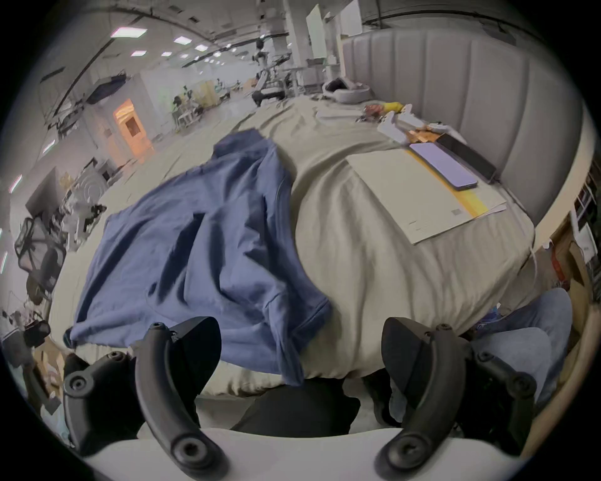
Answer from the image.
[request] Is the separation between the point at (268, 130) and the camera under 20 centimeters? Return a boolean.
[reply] false
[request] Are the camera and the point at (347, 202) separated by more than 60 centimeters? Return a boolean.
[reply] false
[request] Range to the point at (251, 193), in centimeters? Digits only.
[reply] 25.4
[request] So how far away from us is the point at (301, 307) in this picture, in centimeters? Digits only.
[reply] 16.5
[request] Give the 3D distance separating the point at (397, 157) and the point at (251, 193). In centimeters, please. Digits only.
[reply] 28.1
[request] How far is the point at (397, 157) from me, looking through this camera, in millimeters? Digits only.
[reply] 294
